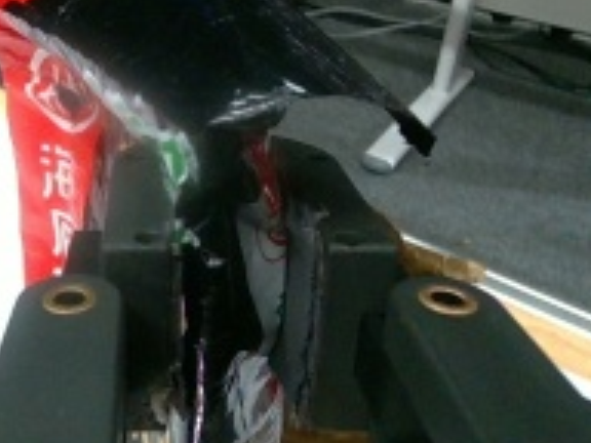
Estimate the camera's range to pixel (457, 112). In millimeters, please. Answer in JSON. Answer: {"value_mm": 1729}
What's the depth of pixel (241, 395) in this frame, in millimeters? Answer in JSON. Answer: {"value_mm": 94}
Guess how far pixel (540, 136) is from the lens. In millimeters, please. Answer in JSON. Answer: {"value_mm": 1680}
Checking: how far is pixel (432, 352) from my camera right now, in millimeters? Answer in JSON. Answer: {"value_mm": 69}
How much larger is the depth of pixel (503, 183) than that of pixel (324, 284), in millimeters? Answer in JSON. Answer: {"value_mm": 1457}
